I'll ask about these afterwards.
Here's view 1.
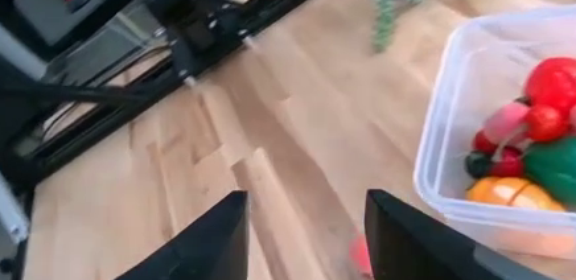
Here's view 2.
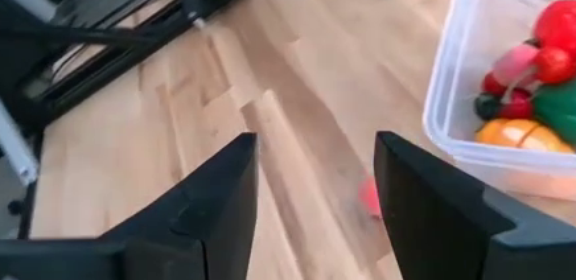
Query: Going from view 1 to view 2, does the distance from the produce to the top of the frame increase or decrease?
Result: decrease
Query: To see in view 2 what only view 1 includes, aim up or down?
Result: up
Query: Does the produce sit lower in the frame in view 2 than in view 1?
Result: no
